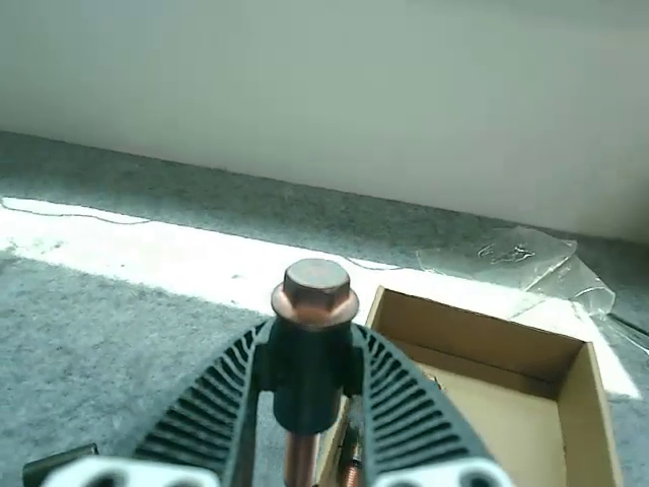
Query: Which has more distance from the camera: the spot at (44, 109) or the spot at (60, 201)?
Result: spot at (44, 109)
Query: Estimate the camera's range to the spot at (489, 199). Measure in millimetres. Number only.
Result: 512
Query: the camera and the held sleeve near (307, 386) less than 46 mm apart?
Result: no
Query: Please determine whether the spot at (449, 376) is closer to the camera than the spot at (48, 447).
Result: no
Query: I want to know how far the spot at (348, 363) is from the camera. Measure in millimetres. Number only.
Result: 112
